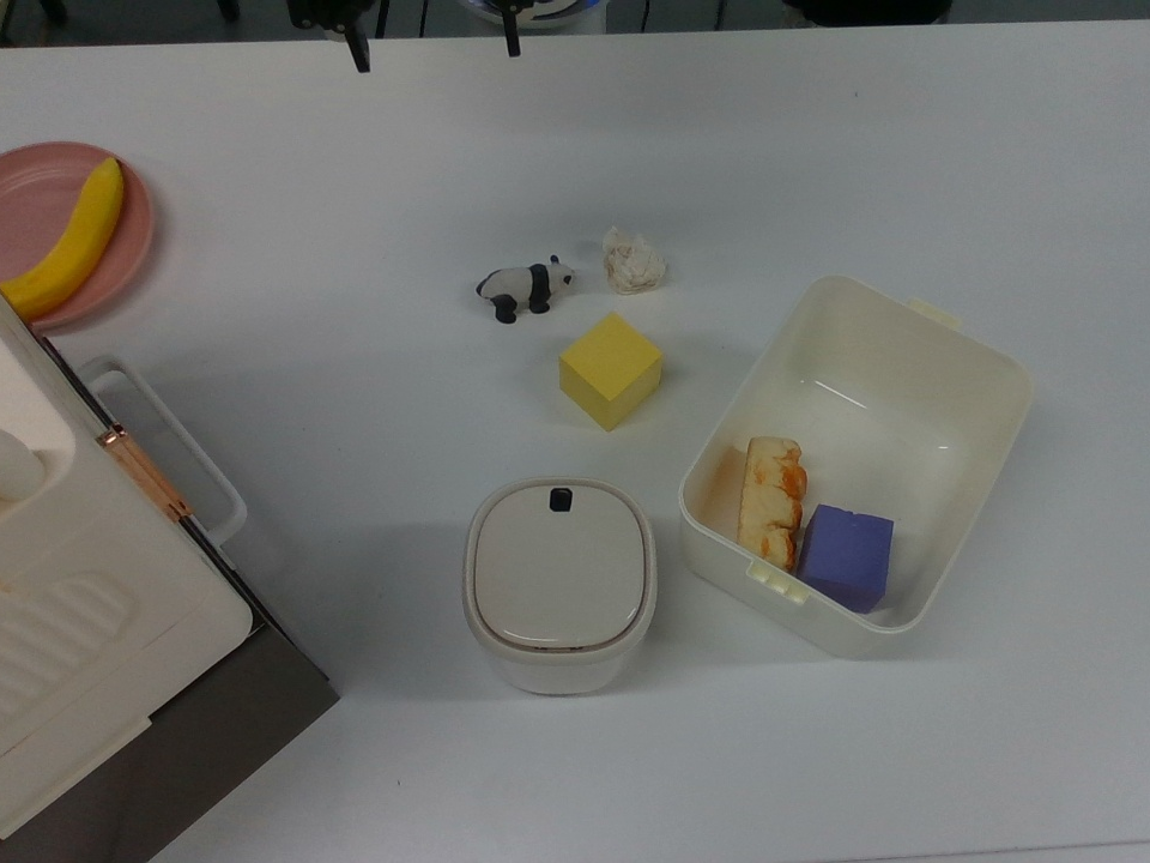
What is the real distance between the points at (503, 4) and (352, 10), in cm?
8.5
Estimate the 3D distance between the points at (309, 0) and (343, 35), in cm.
3.2
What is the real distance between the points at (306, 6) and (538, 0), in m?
0.130
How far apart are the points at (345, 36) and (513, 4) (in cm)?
10.1
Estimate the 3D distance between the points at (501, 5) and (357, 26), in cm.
9.3
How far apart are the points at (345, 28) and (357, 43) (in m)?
0.018
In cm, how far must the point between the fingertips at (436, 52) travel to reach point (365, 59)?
4.3
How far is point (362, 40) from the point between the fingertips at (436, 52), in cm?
4.5
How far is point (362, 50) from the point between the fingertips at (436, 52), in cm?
4.6
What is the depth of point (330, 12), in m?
0.614
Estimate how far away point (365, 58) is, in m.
0.655
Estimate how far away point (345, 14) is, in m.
0.609
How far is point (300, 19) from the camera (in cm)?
60.9
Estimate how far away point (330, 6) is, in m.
0.614
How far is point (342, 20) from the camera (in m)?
0.613
